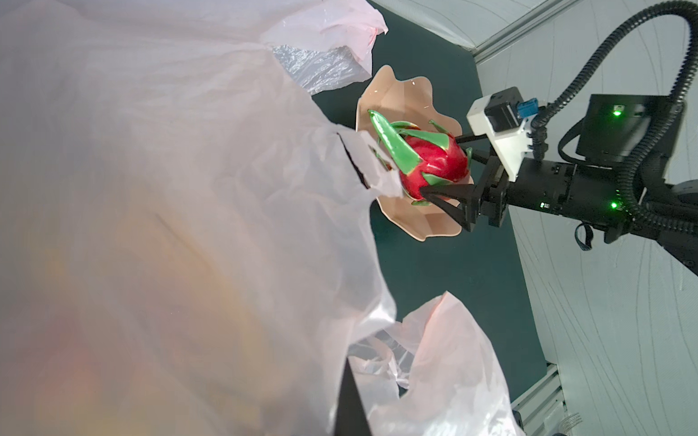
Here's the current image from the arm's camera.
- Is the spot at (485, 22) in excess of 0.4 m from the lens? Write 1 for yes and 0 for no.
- 1
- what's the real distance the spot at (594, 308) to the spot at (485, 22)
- 0.62 m
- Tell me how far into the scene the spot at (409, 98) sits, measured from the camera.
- 0.49 m
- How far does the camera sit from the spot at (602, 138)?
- 0.31 m
